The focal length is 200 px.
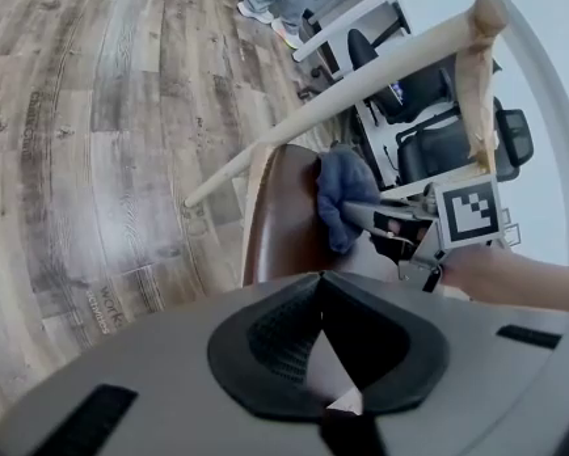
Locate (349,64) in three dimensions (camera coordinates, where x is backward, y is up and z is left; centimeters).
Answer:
(-118.5, 130.3, -48.8)

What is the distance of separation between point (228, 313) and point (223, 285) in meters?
0.543

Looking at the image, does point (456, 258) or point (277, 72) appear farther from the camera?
point (277, 72)

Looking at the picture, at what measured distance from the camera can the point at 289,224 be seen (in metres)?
0.221

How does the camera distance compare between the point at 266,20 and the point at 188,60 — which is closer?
the point at 188,60

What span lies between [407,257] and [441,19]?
1.745m

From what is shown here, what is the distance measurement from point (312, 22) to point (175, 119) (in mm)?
1830

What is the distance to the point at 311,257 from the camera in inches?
9.16

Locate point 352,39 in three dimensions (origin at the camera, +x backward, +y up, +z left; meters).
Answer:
(-0.688, 0.960, -0.318)

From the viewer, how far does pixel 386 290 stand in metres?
0.087

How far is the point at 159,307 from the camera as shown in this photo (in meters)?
0.467

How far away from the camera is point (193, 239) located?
1.798 ft

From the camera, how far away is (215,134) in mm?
619

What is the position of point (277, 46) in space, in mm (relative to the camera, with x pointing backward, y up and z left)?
(-899, 1086, 91)

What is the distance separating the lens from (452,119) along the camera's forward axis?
75.7 centimetres

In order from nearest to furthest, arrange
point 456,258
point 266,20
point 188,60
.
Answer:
point 456,258, point 188,60, point 266,20

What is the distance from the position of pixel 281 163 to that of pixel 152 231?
1.396ft

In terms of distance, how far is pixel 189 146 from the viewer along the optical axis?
1.832 feet

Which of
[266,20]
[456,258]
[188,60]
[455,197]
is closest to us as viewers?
[455,197]

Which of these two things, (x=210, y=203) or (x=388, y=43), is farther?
(x=388, y=43)

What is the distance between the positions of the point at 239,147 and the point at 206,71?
33.7cm

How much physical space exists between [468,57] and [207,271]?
2.221 feet

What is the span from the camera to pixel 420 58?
0.098 m
